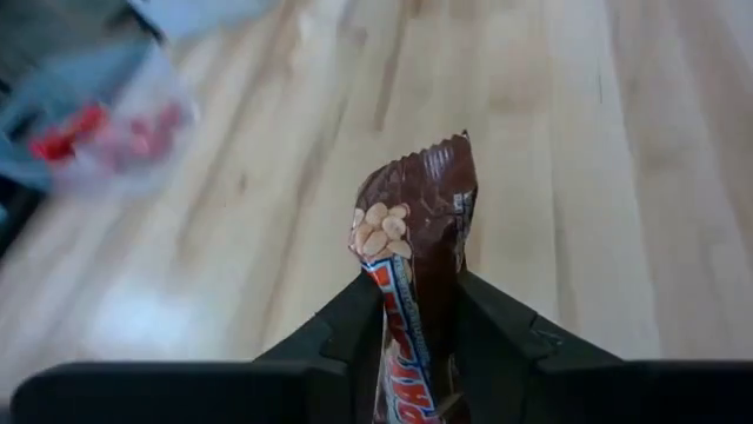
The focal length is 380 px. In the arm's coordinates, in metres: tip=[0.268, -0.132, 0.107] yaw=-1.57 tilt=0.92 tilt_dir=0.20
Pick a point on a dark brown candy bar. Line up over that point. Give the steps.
Dark brown candy bar: at (414, 224)
Where the gripper would land: (415, 282)
Error right in the picture ≈ 0.004 m
Error up in the picture ≈ 0.006 m
Picture right, in the arm's axes = (cos(yaw), sin(yaw)) = (cos(-1.57), sin(-1.57)) = (0.001, -1.000)
Picture up, in the arm's axes = (-sin(yaw), cos(yaw)) = (1.000, 0.001)
Move = error right × picture right + error up × picture up = 0.004 × (0.001, -1.000) + 0.006 × (1.000, 0.001) = (0.006, -0.004) m
New position = tip + move = (0.268, -0.132) + (0.006, -0.004) = (0.274, -0.136) m
Distance to move = √(0.006² + (-0.004)²) = 0.007 m
Already lined up (within 0.02 m)? 0.007 < 0.02, so yes
